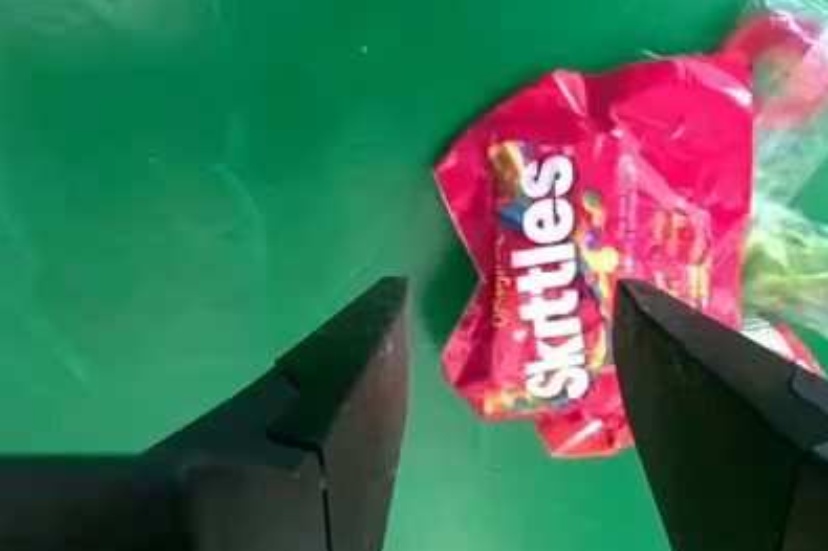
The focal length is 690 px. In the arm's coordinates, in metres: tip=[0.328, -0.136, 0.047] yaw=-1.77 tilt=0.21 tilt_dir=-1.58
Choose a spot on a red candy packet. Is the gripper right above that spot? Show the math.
Red candy packet: at (596, 177)
Spot straight below the gripper: (479, 234)
Offset right in the picture: about 0.023 m
Offset up in the picture: about 0.013 m
Picture right, in the arm's axes = (cos(yaw), sin(yaw)) = (cos(-1.77), sin(-1.77)) = (-0.198, -0.980)
Picture up, in the arm's axes = (-sin(yaw), cos(yaw)) = (0.980, -0.198)
Move = offset right * picture right + offset up * picture up = 0.023 * (-0.198, -0.980) + 0.013 * (0.980, -0.198) = (0.008, -0.025) m
Target = tip + move = (0.328, -0.136) + (0.008, -0.025) = (0.336, -0.161) m
Distance to move = sqrt(0.008^2 + (-0.025)^2) = 0.026 m
Lined up (within 0.02 m)? 0.026 >= 0.02, so no
